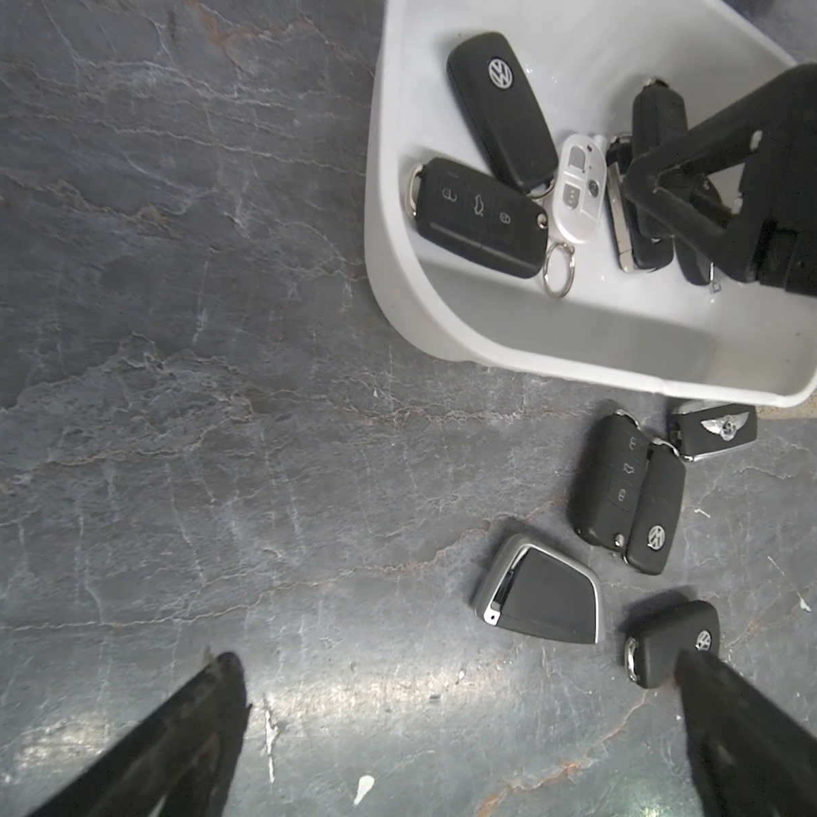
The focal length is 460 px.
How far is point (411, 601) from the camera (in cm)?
20.0
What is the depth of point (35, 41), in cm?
14.7
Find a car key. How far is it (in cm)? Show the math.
Position in the image: (481, 219)
Edge pixels: (460, 255), (496, 180)
Size in pixels = √((496 − 460)² + (255 − 180)²) = 83 px
True size ≈ 3.6 cm
Distance from the camera = focal length × true size / size in pixels = 460 × 3.6 / 83 = 20.0 cm
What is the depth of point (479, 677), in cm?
21.5
